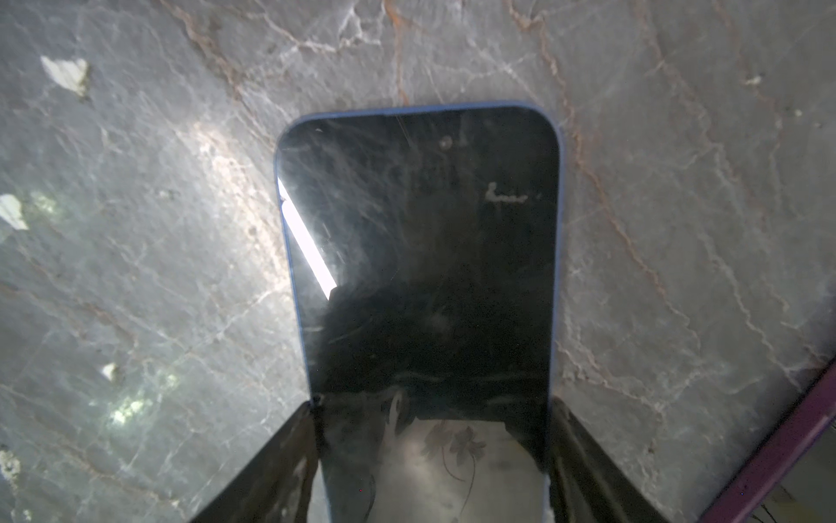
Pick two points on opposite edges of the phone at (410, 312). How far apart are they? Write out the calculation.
Physical size ≈ 7.2 cm
Edge pixels: (298, 312), (554, 312)
Apparent size = 554 - 298 = 256 px
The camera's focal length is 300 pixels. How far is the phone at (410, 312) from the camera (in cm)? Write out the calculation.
Distance = focal length * physical size / apparent size = 300 * 7.2 / 256 = 8.4 cm
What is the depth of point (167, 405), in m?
0.10
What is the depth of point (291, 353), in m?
0.09
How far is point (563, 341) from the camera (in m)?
0.09
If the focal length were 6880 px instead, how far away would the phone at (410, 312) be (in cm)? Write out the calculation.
Distance = focal length * physical size / apparent size = 6880 * 7.2 / 256 = 193.5 cm
